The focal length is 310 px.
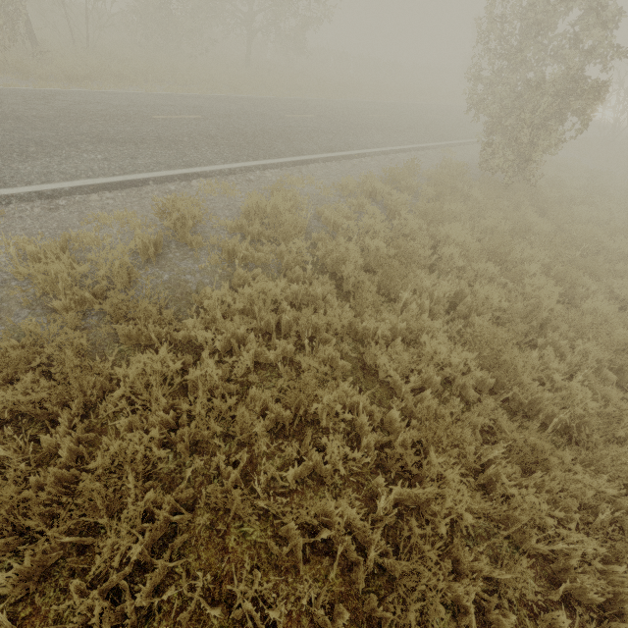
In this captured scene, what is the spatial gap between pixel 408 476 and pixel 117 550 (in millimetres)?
2591

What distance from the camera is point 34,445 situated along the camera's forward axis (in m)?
2.92

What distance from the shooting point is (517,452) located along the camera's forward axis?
11.1ft

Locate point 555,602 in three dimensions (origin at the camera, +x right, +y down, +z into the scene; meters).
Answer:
(2.09, 2.49, 2.71)

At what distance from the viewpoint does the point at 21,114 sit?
300 inches

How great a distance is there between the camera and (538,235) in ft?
26.5

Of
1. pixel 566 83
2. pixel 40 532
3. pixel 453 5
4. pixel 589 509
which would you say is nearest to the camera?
pixel 40 532

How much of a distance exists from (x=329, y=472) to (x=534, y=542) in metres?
1.91

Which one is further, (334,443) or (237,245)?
(237,245)

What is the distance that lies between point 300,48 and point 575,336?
2493 centimetres

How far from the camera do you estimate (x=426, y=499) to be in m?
2.95

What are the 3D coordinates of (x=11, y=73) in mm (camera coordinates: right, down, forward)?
(-10808, -8601, 11211)

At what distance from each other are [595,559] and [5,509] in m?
5.02

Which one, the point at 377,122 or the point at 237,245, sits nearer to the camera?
the point at 237,245

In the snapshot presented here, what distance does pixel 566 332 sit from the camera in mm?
4941

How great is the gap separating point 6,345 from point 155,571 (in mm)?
2647

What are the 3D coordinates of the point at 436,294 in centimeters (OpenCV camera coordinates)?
(199, -31, 512)

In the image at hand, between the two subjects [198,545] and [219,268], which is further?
[219,268]

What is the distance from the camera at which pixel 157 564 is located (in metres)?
2.38

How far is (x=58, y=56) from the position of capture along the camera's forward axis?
540 inches

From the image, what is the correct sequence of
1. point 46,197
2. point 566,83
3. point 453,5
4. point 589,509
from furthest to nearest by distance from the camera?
1. point 453,5
2. point 566,83
3. point 46,197
4. point 589,509

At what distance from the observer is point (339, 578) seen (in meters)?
2.59
